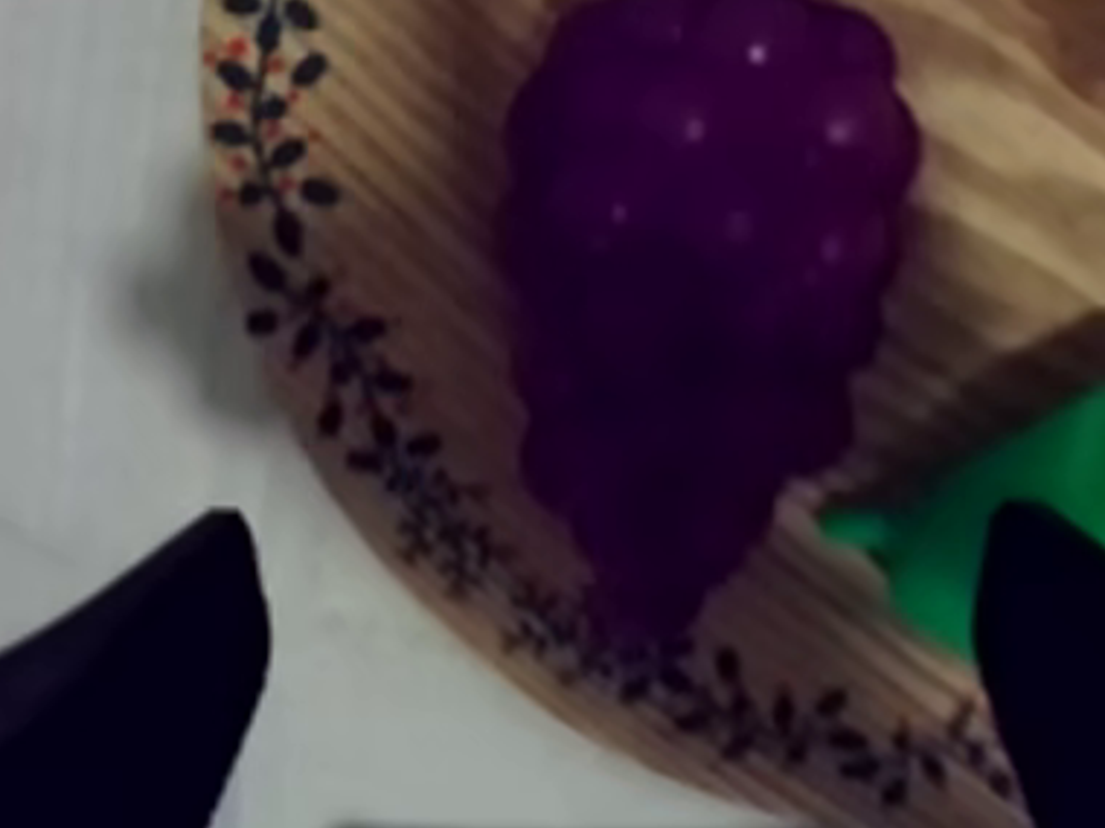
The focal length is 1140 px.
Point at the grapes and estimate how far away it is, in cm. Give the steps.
Location: (705, 271)
Endpoints: (506, 265), (902, 229)
Apparent size = √((902 − 506)² + (265 − 229)²) = 398 px
True size ≈ 5.9 cm
Distance = focal length × true size ÷ apparent size = 1140 × 5.9 ÷ 398 = 16.9 cm
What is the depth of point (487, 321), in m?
0.201
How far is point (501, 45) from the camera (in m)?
0.193
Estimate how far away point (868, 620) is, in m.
0.205
